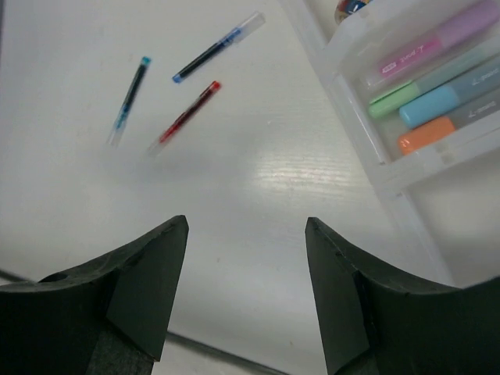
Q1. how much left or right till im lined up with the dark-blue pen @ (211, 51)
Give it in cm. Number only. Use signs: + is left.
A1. +5.5

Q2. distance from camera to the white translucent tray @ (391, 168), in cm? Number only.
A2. 24.8

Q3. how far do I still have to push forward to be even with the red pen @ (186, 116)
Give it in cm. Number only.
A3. 24.8

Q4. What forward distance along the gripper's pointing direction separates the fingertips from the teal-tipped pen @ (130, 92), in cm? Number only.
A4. 31.2

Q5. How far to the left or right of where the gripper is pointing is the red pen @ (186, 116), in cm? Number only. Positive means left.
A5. +8.9

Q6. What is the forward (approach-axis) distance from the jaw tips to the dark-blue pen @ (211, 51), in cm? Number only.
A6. 30.2

